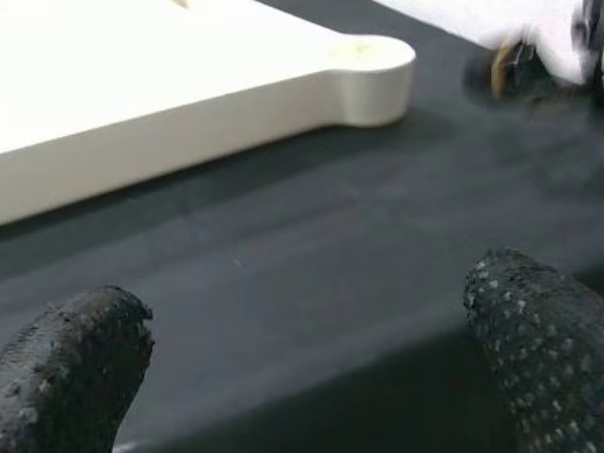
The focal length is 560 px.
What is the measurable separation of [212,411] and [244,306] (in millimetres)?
47

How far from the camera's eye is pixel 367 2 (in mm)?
616

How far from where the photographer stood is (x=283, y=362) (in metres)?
0.188

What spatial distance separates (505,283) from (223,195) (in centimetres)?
20.1

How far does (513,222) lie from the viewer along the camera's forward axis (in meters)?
0.257

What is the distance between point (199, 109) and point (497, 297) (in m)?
0.219

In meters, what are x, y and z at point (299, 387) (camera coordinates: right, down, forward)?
(-0.001, 0.054, 0.186)

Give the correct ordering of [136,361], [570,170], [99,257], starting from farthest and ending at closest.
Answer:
1. [570,170]
2. [99,257]
3. [136,361]

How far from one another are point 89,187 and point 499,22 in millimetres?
377

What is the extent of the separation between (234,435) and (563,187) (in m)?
0.204

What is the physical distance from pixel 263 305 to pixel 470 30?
400mm

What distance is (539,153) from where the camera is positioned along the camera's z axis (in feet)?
1.015

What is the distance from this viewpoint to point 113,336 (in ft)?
0.272

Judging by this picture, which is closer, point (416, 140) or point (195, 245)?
point (195, 245)

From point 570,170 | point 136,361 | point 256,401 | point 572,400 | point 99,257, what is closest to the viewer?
point 572,400

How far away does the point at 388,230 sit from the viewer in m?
0.250

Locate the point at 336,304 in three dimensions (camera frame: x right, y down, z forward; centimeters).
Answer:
(1.3, 3.0, 21.2)

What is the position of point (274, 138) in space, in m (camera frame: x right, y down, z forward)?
(-0.016, -0.049, 0.314)

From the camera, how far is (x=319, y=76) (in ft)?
1.042

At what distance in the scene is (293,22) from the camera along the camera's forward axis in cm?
38.8

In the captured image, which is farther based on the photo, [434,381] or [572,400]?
[434,381]

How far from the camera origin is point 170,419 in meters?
0.169
